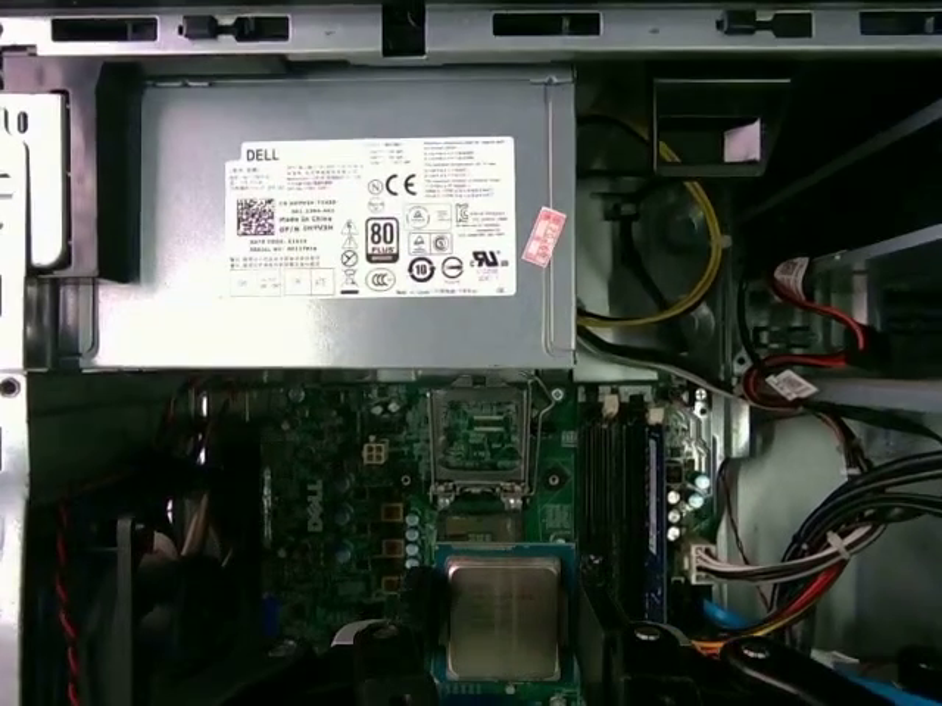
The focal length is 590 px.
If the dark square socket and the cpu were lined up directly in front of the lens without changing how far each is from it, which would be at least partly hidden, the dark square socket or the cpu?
the dark square socket
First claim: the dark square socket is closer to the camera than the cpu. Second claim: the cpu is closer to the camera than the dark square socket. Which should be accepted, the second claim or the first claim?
the second claim
